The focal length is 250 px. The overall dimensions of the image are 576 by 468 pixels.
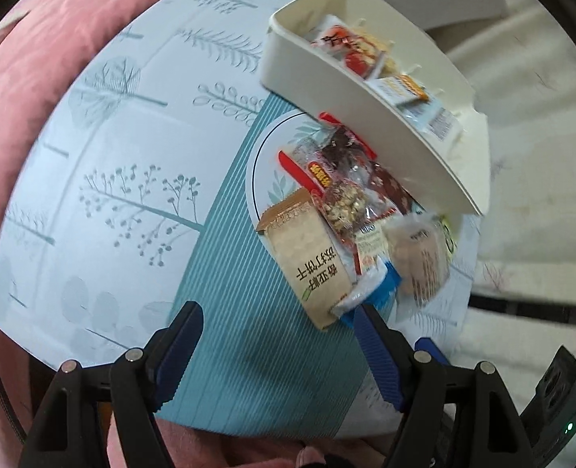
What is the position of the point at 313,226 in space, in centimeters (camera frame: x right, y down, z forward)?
(2.3, -0.6, 22.5)

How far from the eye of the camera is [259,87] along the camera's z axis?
0.765 ft

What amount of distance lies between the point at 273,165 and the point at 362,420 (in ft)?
1.09

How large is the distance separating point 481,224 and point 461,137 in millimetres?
174

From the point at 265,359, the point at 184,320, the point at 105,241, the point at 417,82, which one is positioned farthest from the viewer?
the point at 417,82

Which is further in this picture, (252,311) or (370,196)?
(370,196)

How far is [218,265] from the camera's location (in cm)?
20.6

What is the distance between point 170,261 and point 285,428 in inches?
8.56

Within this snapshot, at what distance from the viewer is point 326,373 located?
9.22 inches

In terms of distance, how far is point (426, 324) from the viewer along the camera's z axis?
296 millimetres

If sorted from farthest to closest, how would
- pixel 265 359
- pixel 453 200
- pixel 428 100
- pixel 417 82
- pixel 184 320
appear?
1. pixel 417 82
2. pixel 428 100
3. pixel 453 200
4. pixel 265 359
5. pixel 184 320

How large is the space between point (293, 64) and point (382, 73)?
0.18 metres

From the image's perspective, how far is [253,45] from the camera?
23.6cm

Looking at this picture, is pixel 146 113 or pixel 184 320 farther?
pixel 146 113

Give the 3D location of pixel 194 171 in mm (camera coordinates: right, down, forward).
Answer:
(-82, -56, 204)

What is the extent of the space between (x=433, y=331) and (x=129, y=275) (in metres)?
0.39

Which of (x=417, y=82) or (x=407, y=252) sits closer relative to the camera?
(x=407, y=252)

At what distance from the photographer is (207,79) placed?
0.21 m

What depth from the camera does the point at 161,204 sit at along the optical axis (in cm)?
19.2

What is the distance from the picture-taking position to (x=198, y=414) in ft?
0.60

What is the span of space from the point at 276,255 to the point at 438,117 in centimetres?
30.5

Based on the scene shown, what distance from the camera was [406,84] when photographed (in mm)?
267

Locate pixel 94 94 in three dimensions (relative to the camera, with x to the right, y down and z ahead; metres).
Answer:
(-0.200, -0.151, 0.168)
